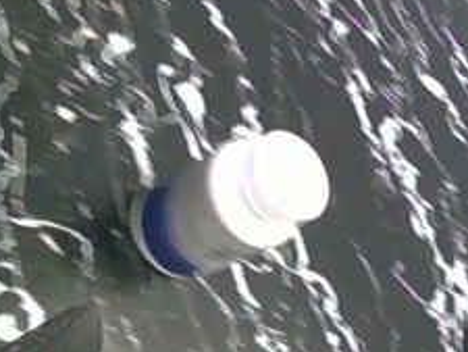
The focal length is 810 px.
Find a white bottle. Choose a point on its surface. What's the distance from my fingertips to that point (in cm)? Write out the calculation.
Where the fingertips would meet: pixel (279, 323), depth ≈ 14.9 cm
White bottle: pixel (234, 205), depth ≈ 34.4 cm
Forward = object depth − fingertip depth = 34.4 − 14.9 = 19.5 cm
Right of the fingertips ≈ -2.2 cm
Down from the fingertips ≈ -2.5 cm
Straight-line distance = √(forward² + right² + down²) = √(19.5² + (-2.2)² + (-2.5)²) = 19.8 cm
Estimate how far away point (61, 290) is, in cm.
35.2
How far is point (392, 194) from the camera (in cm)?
54.2
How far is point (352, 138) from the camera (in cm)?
52.8
